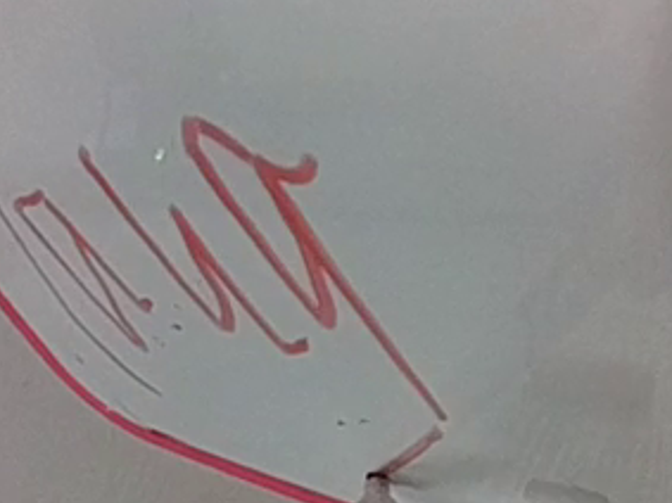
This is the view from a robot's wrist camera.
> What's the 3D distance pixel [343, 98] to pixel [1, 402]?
24.6 centimetres.
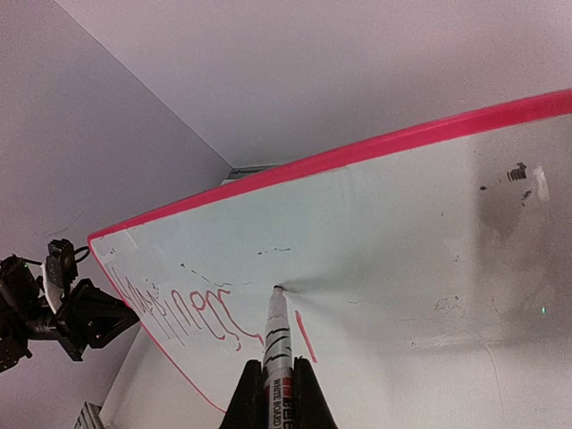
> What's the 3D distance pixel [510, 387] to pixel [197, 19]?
55.4 centimetres.
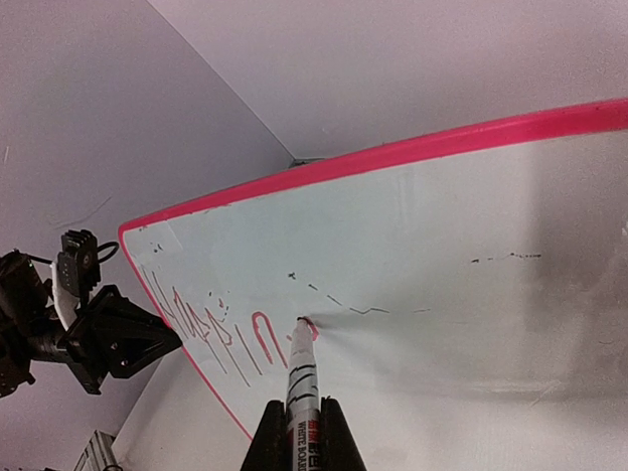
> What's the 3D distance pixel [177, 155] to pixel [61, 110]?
23.4 centimetres.
